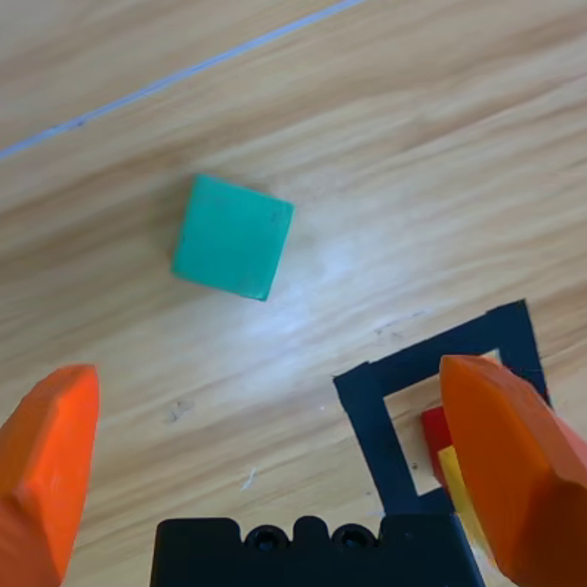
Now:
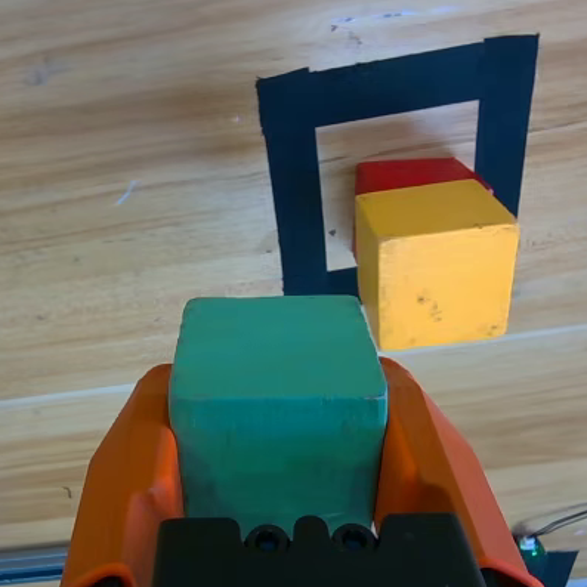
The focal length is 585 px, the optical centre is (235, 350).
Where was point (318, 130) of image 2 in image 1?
[386, 398]
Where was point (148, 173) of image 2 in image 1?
[264, 461]
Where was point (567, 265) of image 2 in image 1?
out of view
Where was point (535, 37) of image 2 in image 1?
[523, 301]
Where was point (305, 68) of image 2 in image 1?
[366, 362]
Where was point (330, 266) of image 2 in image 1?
[420, 492]
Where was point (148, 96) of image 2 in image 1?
[255, 408]
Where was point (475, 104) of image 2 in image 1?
[495, 351]
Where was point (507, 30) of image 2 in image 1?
[500, 302]
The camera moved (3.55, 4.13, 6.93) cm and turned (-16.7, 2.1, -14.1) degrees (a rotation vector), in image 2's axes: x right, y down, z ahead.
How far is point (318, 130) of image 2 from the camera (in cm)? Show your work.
In image 1: (386, 398)
Lens distortion: small
Without the rotation = (386, 398) rotated by (16.7, -2.1, 14.1) degrees = (370, 261)
Parallax in y = 261 − 130 = 131 px
Pixels from centre = 261 − 350 = -89 px
Depth = (focal length × move down − pixels from centre × move ahead) ÷ parallax = (585 × 4.13 − (-89) × 6.93) ÷ 131 = (2416.05 − (-616.77)) ÷ 131 = 3032.82 ÷ 131 = 23.2 cm
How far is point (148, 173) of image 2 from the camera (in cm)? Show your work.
In image 1: (264, 461)
Lens distortion: small
Without the rotation = (264, 461) rotated by (16.7, -2.1, 14.1) degrees = (236, 292)
Parallax in y = 292 − 173 = 119 px
Pixels from centre = 292 − 350 = -58 px
Depth = (focal length × move down − pixels from centre × move ahead) ÷ parallax = (585 × 4.13 − (-58) × 6.93) ÷ 119 = (2416.05 − (-401.94)) ÷ 119 = 2817.99 ÷ 119 = 23.7 cm
